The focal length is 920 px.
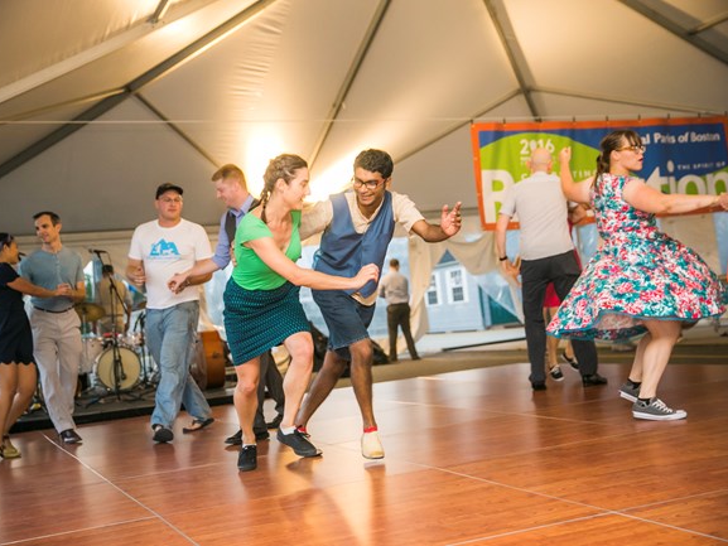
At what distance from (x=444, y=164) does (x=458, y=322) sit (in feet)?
42.9

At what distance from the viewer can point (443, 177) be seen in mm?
14082

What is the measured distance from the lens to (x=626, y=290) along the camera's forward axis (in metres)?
4.64

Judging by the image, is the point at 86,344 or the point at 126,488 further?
the point at 86,344

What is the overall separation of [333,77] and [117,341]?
435 centimetres

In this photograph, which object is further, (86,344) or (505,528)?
(86,344)

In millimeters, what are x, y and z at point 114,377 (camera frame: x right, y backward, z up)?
(-3025, -11082, -1268)

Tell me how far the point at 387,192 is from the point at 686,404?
212 centimetres

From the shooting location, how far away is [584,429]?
14.8 feet

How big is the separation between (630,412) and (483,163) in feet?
19.5

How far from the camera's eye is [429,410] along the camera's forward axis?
20.6 feet

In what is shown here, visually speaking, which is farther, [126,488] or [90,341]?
[90,341]

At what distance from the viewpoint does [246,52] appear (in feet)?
36.0

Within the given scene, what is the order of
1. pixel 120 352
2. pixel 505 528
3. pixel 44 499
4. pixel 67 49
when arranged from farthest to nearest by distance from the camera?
1. pixel 120 352
2. pixel 67 49
3. pixel 44 499
4. pixel 505 528

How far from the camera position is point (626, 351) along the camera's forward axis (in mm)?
11109

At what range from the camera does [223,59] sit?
10985mm

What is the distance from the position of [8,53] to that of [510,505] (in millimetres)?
5909

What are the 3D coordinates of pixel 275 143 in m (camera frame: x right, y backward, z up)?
(-1.22, -12.66, 1.79)

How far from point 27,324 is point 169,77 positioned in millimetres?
5824

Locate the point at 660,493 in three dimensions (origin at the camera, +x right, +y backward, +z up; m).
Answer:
(0.94, -2.91, -0.70)

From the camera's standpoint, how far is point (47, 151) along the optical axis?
38.8 ft

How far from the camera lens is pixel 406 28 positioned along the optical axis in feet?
37.6

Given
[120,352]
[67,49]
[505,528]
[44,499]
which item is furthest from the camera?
[120,352]
